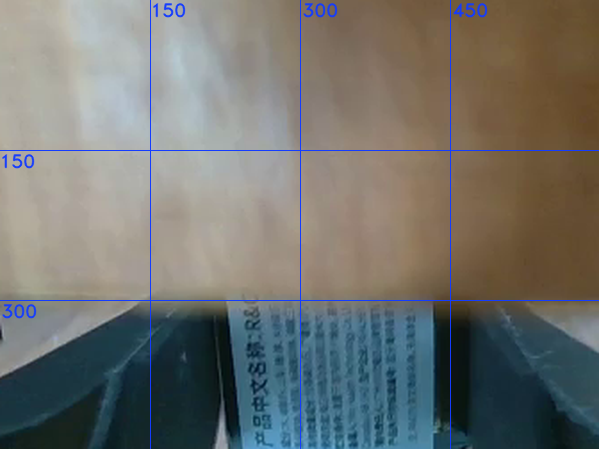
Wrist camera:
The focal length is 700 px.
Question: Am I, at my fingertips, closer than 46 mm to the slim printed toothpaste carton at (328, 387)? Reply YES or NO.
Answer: YES.

